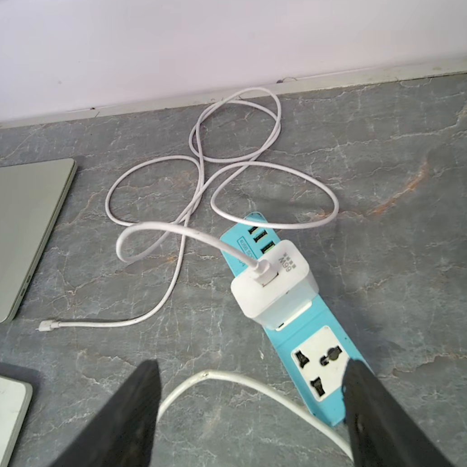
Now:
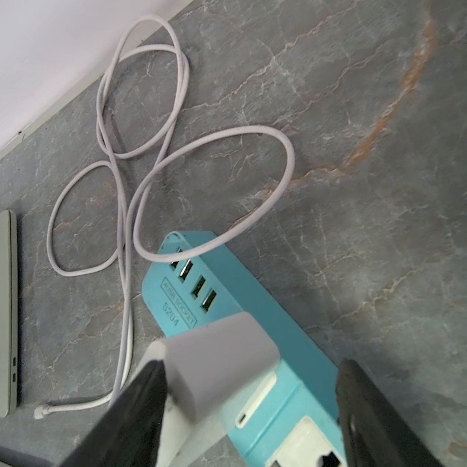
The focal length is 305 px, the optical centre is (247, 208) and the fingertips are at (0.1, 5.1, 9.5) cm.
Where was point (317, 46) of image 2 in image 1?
[365, 150]
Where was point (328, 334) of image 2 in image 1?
[335, 301]
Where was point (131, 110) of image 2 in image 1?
[224, 134]
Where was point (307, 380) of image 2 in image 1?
[330, 308]
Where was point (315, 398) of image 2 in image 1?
[334, 317]
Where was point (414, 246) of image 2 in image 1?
[395, 264]
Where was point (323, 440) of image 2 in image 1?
[333, 339]
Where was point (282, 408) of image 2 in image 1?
[310, 320]
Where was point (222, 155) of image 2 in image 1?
[289, 184]
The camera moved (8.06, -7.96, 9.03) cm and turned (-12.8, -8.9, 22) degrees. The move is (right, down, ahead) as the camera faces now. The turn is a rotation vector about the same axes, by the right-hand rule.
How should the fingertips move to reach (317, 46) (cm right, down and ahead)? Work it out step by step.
Same point in image 1: (365, 150)
Lens distortion: small
With the camera's turn undone = (365, 150) rotated by (12.8, 8.9, -22) degrees = (386, 11)
Shift in x = 386 - 317 = 69 px
Pixels from centre = 386 - 247 = 139 px
Depth = (focal length * move right - pixels from centre * move ahead) / shift = (305 * 8.06 - 139 * 9.03) / 69 = (2458.3 - 1255.17) / 69 = 1203.13 / 69 = 17.4 cm
Right of the camera: about 4.0 cm
Down from the camera: about -8.6 cm
Offset = (right, down, depth) - fingertips = (4.0, -8.6, 17.4) - (0.1, 5.1, 9.5) = (3.9, -13.7, 7.9) cm
Would the fingertips close on that exact spot? no
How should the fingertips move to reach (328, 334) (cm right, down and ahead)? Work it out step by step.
Same point in image 1: (335, 301)
Lens distortion: small
With the camera's turn undone = (335, 301) rotated by (12.8, 8.9, -22) degrees = (402, 186)
Shift in y = 186 - 334 = -148 px
Pixels from centre = 186 - 208 = -22 px
Depth = (focal length * move down - pixels from centre * move ahead) / shift = (305 * (-7.96) - (-22) * 9.03) / (-148) = (-2427.8 - (-198.66)) / (-148) = -2229.14 / (-148) = 15.1 cm
Right of the camera: about 4.0 cm
Down from the camera: about 5.8 cm
Offset = (right, down, depth) - fingertips = (4.0, 5.8, 15.1) - (0.1, 5.1, 9.5) = (3.9, 0.7, 5.6) cm
Would the fingertips close on that exact spot? no
